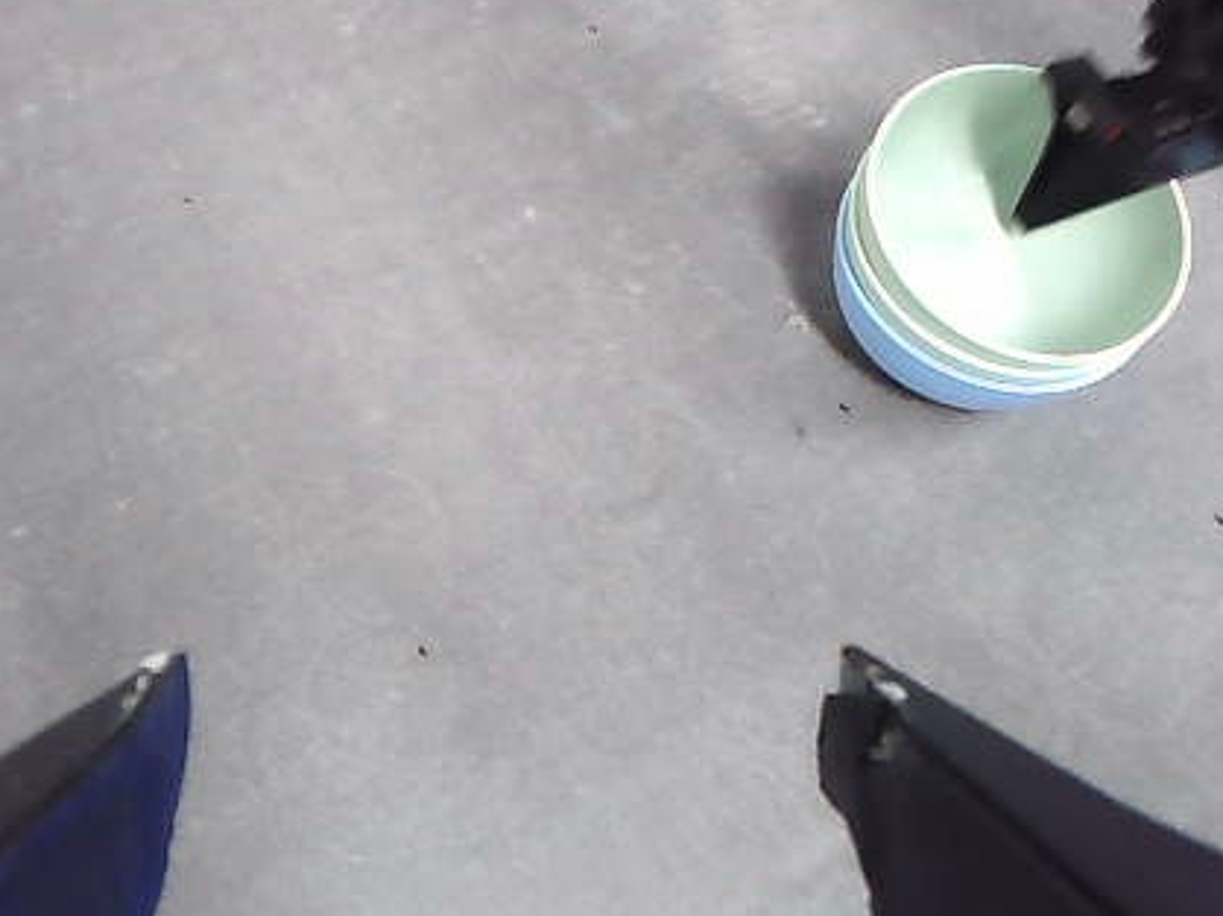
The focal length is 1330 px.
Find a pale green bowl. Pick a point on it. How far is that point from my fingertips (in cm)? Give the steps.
Where the fingertips would meet: pixel (509, 697), depth ≈ 13.3 cm
Pale green bowl: pixel (1069, 294), depth ≈ 57.3 cm
Forward = object depth − fingertip depth = 57.3 − 13.3 = 44.0 cm
Right of the fingertips ≈ 24.0 cm
Down from the fingertips ≈ -8.5 cm
Total distance = √(forward² + right² + down²) = √(44.0² + 24.0² + (-8.5)²) = 50.8 cm
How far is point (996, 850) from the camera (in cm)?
9.6
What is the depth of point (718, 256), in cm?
62.3
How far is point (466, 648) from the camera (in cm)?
51.8
